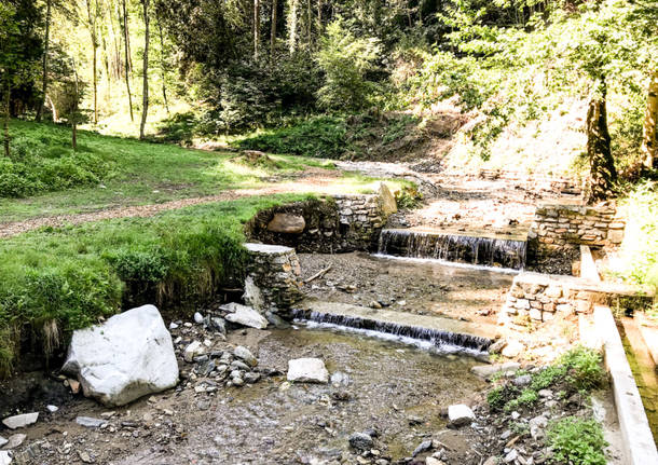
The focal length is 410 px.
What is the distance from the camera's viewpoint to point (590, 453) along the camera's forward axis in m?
3.07

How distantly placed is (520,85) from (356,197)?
534cm

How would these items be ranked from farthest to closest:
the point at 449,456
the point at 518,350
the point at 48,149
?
the point at 48,149, the point at 518,350, the point at 449,456

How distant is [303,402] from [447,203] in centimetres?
1121

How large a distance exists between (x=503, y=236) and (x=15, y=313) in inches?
399

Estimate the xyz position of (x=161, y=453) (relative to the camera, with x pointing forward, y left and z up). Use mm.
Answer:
(3973, 1630, -2149)

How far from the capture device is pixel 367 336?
22.5ft

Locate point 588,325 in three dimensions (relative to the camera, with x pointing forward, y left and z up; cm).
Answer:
(547, -347, -124)

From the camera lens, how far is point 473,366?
18.8 ft

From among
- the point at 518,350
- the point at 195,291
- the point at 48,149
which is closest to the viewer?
the point at 518,350

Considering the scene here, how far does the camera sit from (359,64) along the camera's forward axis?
1077 inches

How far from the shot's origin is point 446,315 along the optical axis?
736cm

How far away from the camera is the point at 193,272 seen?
683cm

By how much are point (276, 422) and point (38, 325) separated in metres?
2.94

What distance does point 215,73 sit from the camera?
97.1 ft

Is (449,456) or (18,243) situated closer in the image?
(449,456)

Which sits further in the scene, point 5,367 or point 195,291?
point 195,291

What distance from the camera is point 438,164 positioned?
20891 millimetres

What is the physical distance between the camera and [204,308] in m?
6.95

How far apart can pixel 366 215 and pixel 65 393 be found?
28.3 feet

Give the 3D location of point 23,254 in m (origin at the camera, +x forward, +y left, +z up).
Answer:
(5.54, 4.15, -0.29)

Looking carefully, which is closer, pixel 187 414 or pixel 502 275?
pixel 187 414

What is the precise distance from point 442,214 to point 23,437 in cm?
1187
